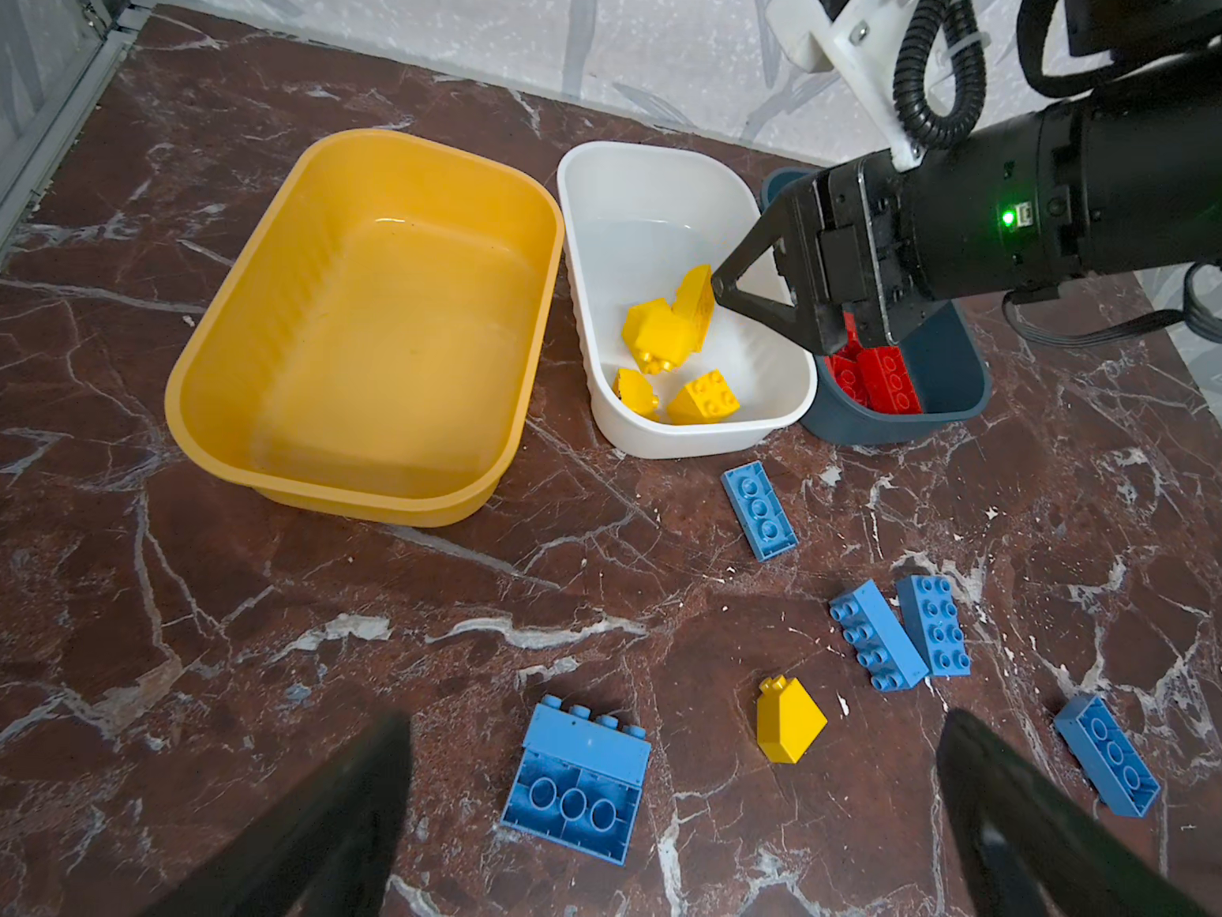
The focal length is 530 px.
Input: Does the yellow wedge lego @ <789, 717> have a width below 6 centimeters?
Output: Yes.
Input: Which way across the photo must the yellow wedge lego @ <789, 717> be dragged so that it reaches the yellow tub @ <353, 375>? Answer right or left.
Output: Left.
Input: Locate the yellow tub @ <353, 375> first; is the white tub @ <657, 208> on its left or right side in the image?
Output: Right.
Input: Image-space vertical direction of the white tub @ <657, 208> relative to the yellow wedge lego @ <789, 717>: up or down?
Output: Up.
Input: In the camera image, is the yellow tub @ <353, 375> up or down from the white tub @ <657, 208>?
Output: Down.
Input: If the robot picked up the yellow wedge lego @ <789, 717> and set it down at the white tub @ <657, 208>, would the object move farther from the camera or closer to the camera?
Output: Farther.
